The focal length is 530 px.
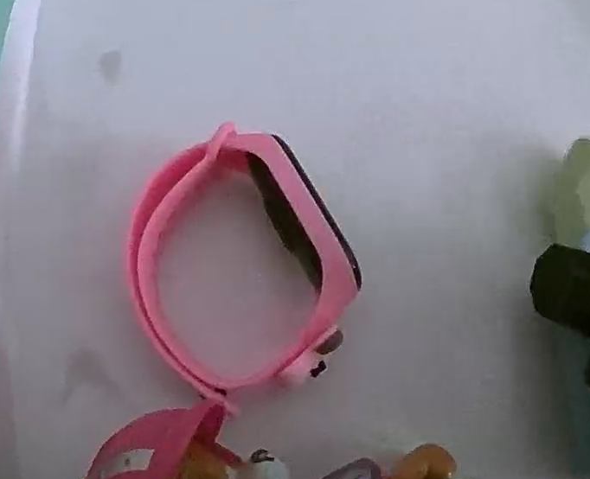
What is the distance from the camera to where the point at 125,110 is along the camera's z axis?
5.86 inches

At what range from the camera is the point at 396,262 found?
14.0 centimetres

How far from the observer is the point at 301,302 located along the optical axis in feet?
0.432

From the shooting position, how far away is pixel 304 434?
12.1cm

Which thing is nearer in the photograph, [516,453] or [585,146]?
[516,453]

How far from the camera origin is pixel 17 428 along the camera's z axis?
0.372 feet

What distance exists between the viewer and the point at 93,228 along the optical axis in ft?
0.441

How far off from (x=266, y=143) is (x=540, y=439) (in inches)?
4.14

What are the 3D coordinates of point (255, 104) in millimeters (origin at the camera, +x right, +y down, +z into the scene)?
(-11, -40, 153)

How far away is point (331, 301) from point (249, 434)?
38mm

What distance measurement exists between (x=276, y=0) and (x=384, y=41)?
0.127 feet

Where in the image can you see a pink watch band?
(241,268)

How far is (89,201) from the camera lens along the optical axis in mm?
137

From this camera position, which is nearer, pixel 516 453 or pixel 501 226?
pixel 516 453

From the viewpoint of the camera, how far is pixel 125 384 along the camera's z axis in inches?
4.75

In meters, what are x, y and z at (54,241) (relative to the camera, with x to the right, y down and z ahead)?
(-0.064, -0.001, 0.132)

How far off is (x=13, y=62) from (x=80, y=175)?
49 millimetres
